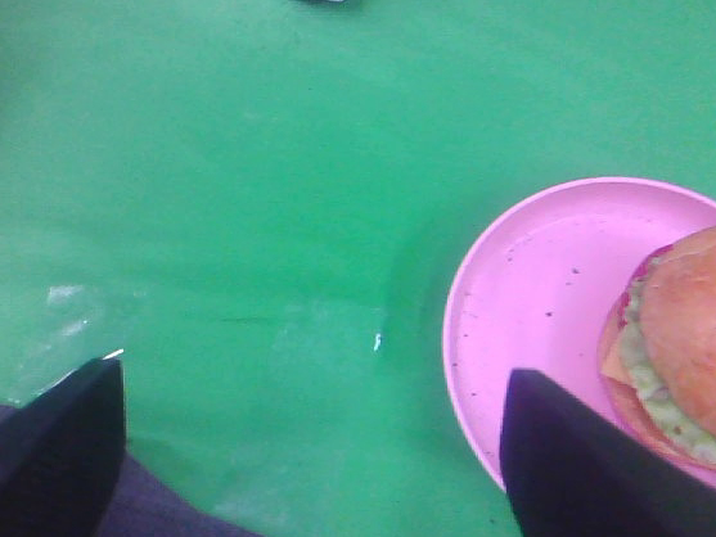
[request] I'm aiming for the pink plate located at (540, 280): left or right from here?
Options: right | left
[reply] right
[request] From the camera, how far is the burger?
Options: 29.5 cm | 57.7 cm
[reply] 29.5 cm
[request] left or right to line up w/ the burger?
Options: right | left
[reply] right
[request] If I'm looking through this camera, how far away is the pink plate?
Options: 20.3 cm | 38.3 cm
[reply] 38.3 cm
